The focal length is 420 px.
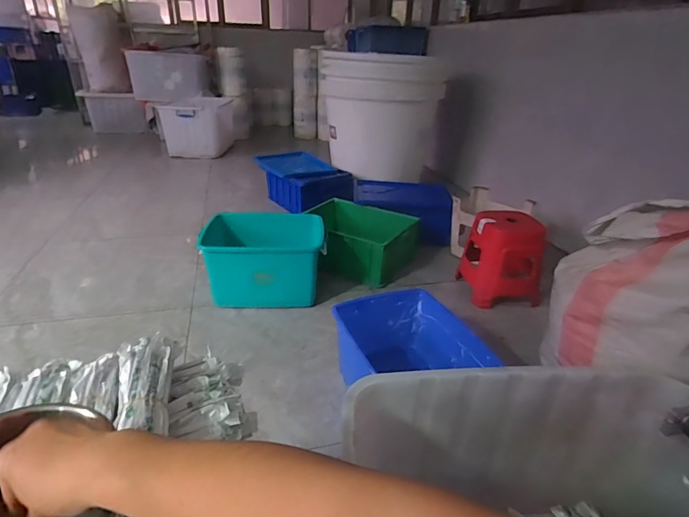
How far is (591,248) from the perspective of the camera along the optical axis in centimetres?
102.4

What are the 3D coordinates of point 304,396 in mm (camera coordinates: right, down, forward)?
(-127, 434, 1325)

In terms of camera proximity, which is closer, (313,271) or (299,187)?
(313,271)

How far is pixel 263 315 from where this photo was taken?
169.4 centimetres

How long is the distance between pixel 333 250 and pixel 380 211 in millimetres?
329

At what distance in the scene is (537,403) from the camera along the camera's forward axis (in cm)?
87.3

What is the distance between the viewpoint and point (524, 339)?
5.050 ft

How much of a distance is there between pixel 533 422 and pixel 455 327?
42.0cm

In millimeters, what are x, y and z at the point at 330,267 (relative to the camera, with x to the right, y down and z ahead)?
(-67, 45, 2004)

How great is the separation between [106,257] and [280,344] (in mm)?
1079

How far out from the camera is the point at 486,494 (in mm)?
970

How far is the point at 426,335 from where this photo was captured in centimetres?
141.7

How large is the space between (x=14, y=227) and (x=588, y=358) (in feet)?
8.799

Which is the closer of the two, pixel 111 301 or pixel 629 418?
pixel 629 418

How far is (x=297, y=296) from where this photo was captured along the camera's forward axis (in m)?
1.696

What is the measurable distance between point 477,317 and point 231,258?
1001 mm

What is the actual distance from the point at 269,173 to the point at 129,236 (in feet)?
2.939

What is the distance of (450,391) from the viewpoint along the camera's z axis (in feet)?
2.719

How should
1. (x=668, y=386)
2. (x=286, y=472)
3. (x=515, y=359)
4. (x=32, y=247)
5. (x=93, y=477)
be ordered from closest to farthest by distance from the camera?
(x=286, y=472), (x=93, y=477), (x=668, y=386), (x=515, y=359), (x=32, y=247)

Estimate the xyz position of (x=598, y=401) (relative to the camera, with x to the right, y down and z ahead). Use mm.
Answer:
(521, 294, 865)

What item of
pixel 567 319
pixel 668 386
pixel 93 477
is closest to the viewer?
pixel 93 477

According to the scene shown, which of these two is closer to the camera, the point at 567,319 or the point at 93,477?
the point at 93,477

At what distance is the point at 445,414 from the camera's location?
0.861 m
